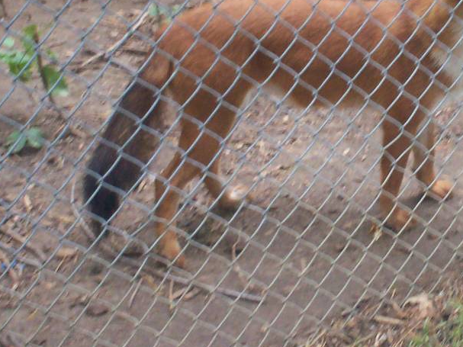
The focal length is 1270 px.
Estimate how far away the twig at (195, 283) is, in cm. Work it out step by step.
Edges: (149, 265), (262, 303)
Physical size ≈ 23.8 cm
Size in pixels = √((262 - 149)² + (303 - 265)²) = 119 px
Depth = focal length × physical size / size in pixels = 1270 × 23.8 / 119 = 254.0 cm
